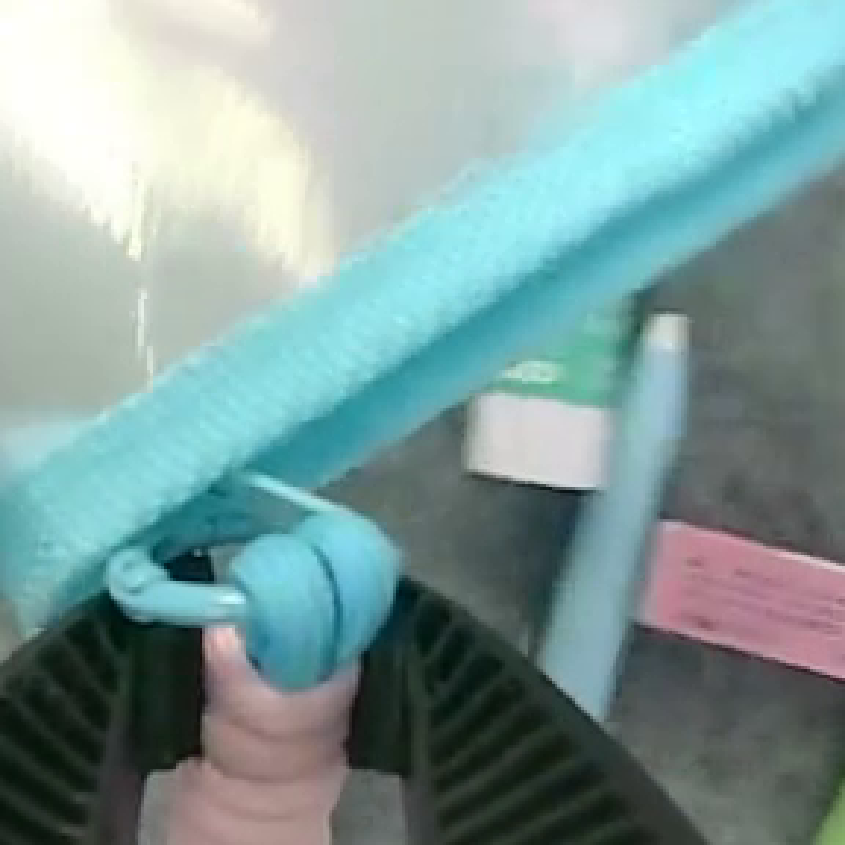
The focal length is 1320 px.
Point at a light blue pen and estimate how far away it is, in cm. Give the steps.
Location: (597, 591)
Endpoints: (585, 503), (653, 520)
Size in pixels = √((653 - 585)² + (520 - 503)²) = 70 px
Physical size ≈ 1.1 cm
Distance = focal length × physical size / size in pixels = 1320 × 1.1 / 70 = 20.7 cm
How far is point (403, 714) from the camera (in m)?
0.12
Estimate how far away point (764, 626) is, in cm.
19.1
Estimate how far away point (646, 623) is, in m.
0.21
